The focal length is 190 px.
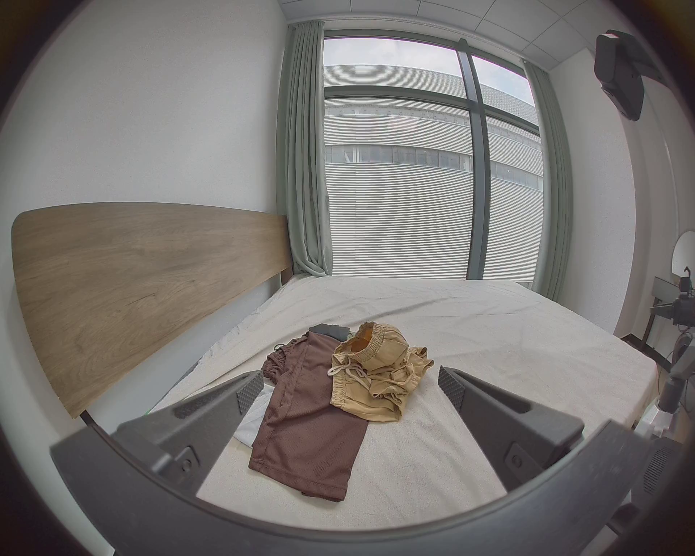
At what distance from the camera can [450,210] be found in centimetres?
144.2

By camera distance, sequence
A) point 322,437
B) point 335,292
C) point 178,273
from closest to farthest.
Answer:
point 322,437 < point 178,273 < point 335,292

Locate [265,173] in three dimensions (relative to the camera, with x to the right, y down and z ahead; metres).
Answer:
(-0.533, -0.692, 1.084)

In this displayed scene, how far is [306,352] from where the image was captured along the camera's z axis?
0.484 m

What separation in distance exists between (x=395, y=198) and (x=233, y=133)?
1.205 meters

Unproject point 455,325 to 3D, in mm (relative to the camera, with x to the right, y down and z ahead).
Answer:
(470, 202, 724)

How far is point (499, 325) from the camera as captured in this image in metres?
0.690

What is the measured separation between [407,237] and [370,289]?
2.044ft

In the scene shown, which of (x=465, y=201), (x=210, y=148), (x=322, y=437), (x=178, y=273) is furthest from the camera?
(x=465, y=201)

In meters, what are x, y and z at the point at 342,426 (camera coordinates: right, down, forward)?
(-0.007, 0.300, 0.318)

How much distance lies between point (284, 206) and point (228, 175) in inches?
22.26

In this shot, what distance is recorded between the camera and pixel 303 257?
1373 mm

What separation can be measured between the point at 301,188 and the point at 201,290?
100.1 centimetres

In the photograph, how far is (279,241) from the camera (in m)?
1.237

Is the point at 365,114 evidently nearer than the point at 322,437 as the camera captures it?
No

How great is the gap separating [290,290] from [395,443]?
977mm

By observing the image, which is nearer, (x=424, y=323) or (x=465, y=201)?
(x=424, y=323)

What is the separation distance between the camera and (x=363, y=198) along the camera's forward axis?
4.679 feet

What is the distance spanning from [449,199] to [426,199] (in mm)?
215

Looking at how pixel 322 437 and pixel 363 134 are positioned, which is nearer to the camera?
pixel 322 437

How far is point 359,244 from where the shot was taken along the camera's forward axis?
59.85 inches

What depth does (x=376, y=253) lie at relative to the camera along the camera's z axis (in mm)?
1538

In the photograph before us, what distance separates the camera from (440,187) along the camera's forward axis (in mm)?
1392
